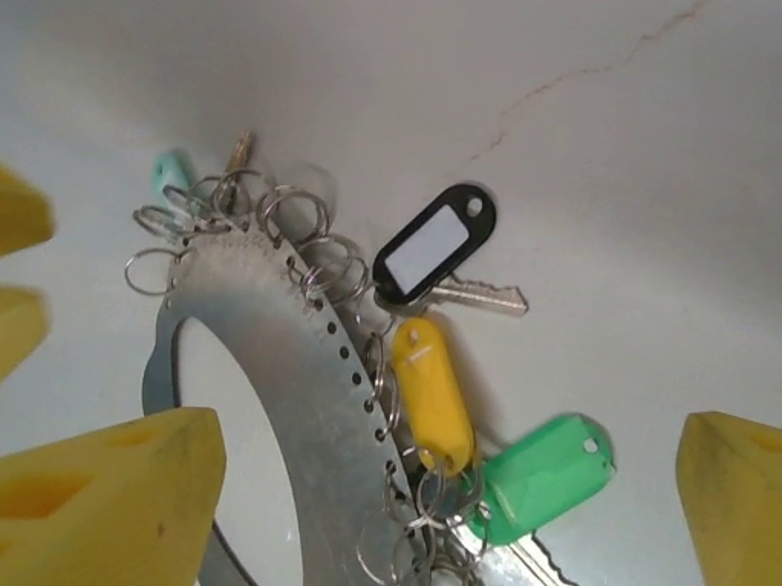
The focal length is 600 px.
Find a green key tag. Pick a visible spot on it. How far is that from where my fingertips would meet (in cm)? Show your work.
Where the fingertips would meet: pixel (450, 438), depth ≈ 9.4 cm
Green key tag: pixel (559, 467), depth ≈ 16.6 cm
Forward = object depth - fingertip depth = 16.6 - 9.4 = 7.2 cm
Right of the fingertips ≈ 3.1 cm
Down from the fingertips ≈ 3.4 cm
Distance = sqrt(forward^2 + right^2 + down^2) = sqrt(7.2^2 + 3.1^2 + 3.4^2) = 8.5 cm
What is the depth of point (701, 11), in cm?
16.4
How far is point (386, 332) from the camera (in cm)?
19.9
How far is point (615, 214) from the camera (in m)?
0.170
